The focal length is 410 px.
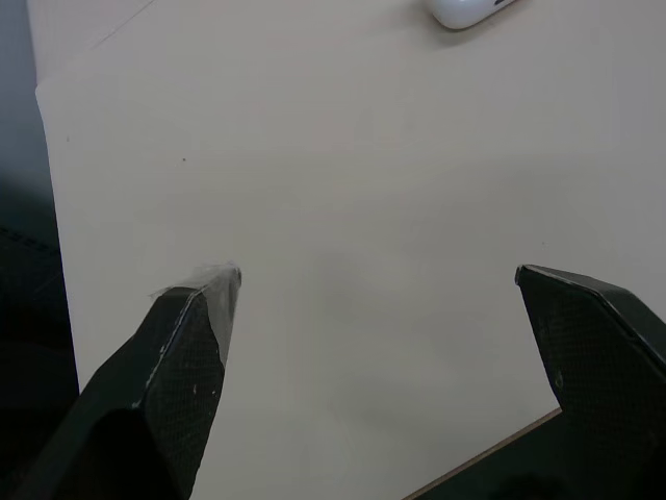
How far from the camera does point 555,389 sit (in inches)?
3.25

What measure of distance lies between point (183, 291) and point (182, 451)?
0.027m

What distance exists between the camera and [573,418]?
0.076m

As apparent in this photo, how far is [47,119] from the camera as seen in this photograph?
1.155 feet

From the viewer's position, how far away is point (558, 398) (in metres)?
0.081

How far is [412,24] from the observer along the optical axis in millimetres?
211

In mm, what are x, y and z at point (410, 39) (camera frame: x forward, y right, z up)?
(207, 43, 110)

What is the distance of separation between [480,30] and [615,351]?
0.178m

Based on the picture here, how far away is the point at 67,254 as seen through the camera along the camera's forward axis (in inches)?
10.13

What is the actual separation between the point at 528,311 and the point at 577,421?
28mm

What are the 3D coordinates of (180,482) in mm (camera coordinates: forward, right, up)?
(64, -23, -36)

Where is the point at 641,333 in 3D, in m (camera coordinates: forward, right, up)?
(0.062, 0.049, -0.013)

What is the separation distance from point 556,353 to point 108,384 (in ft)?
0.269

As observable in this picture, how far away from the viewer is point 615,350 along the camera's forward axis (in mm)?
65

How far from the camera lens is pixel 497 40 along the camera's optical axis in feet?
0.608

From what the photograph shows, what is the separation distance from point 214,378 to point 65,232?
247 mm

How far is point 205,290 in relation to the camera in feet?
0.258
